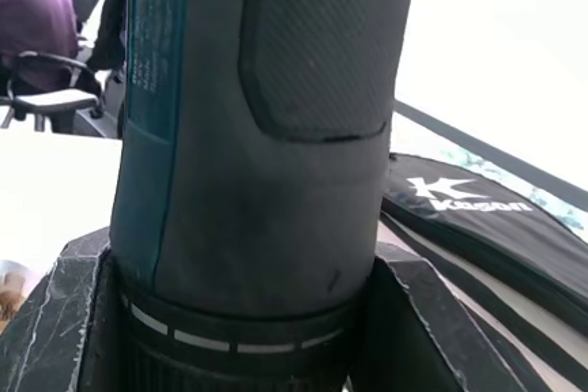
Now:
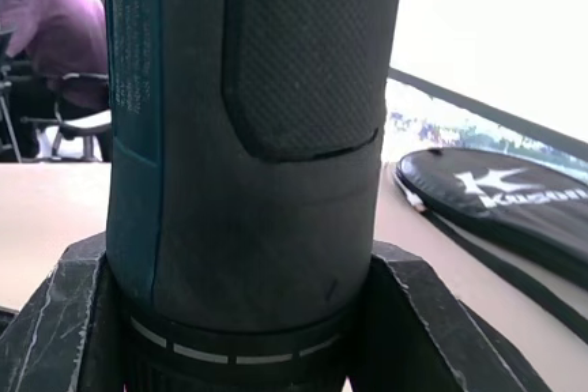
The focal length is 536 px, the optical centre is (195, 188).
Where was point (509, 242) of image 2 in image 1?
[456, 246]
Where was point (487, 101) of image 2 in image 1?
[440, 116]
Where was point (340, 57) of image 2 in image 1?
on the gripper
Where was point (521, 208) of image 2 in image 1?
[469, 214]
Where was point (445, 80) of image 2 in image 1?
[401, 93]
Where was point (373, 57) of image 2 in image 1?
on the gripper
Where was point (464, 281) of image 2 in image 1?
hidden
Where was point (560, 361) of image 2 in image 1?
hidden
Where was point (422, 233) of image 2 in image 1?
hidden
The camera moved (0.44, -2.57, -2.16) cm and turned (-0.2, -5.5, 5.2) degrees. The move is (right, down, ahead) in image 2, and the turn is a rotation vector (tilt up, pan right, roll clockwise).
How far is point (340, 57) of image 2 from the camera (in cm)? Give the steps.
Match in image 1: it moves with the camera, so can't triangulate
Estimated depth ≈ 6.0 cm
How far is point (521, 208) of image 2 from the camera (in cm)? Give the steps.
Match in image 1: (469, 214)
Lens distortion: small
Without the rotation = (469, 214) rotated by (0.2, 5.5, -5.2) degrees = (539, 185)
Disparity in y = 185 − 208 = -23 px
Pixels from centre = 185 − 188 = -3 px
Depth = (focal length × move down − pixels from centre × move ahead) ÷ disparity = (536 × (-2.57) − (-3) × (-2.16)) ÷ (-23) = (-1377.52 − 6.48) ÷ (-23) = -1384 ÷ (-23) = 60.2 cm
